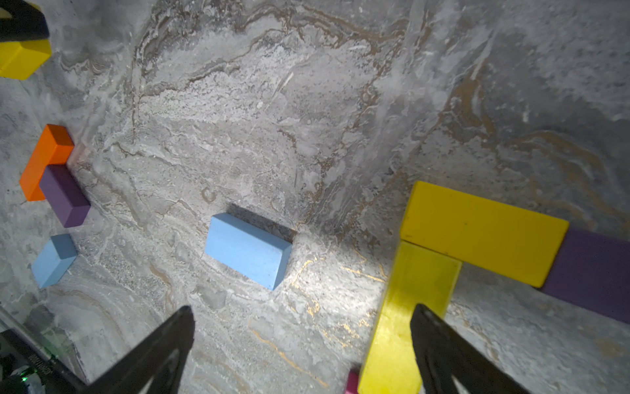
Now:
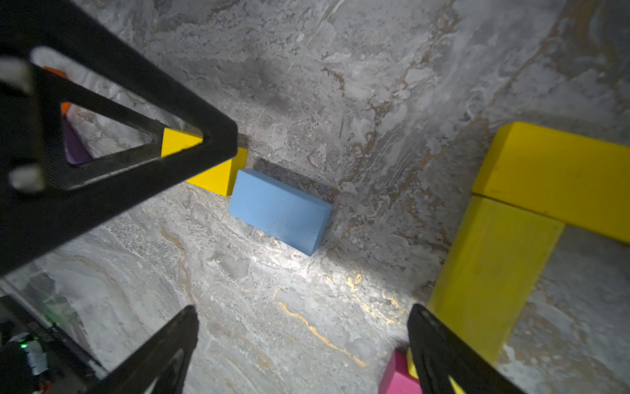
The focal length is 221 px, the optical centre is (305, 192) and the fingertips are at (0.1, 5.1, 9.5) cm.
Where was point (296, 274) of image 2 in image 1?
[266, 305]
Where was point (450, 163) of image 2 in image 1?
[381, 209]
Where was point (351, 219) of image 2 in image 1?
[308, 255]
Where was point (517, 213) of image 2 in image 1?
[427, 254]
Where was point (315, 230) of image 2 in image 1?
[275, 267]
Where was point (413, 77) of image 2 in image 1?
[348, 139]
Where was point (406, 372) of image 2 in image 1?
[355, 391]
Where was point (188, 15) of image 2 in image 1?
[169, 83]
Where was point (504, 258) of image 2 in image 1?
[421, 290]
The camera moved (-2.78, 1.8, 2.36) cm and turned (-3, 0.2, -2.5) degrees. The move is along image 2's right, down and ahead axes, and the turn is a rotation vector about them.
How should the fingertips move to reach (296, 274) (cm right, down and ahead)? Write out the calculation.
In image 1: (266, 305)
Lens distortion: small
Corrected for the turn = (266, 305) rotated by (3, -0.2, 2.5) degrees = (262, 289)
Disparity in x = 262 - 296 = -34 px
Pixels from centre = 262 - 305 = -43 px
Depth = (focal length * move right - pixels from centre * move ahead) / disparity = (221 * (-2.78) - (-43) * 2.36) / (-34) = (-614.38 - (-101.48)) / (-34) = -512.9 / (-34) = 15.1 cm
Right of the camera ≈ -0.6 cm
Down from the camera ≈ 5.2 cm
From the fingertips = (right, down, depth) - fingertips = (-0.6, 5.2, 15.1) - (0.1, 5.1, 9.5) = (-0.7, 0.1, 5.6) cm
If I closed now, would that point be between the fingertips? no
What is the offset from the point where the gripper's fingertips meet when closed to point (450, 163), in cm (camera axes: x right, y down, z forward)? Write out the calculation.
In image 1: (381, 209)
Lens distortion: small
Corrected for the turn = (381, 209) rotated by (3, -0.2, 2.5) degrees = (379, 201)
Disparity in x = 379 - 450 = -71 px
Pixels from centre = 379 - 305 = 74 px
Depth = (focal length * move right - pixels from centre * move ahead) / disparity = (221 * (-2.78) - 74 * 2.36) / (-71) = (-614.38 - 174.64) / (-71) = -789.02 / (-71) = 11.1 cm
Right of the camera = (x - centre x) * depth / focal length = (450 - 305) * 11.1 / 221 = 7.3 cm
Down from the camera = (y - centre y) * depth / focal length = (163 - 192) * 11.1 / 221 = -1.5 cm
From the fingertips = (right, down, depth) - fingertips = (7.3, -1.5, 11.1) - (0.1, 5.1, 9.5) = (7.2, -6.6, 1.6) cm
If I closed now, would that point be between the fingertips? no
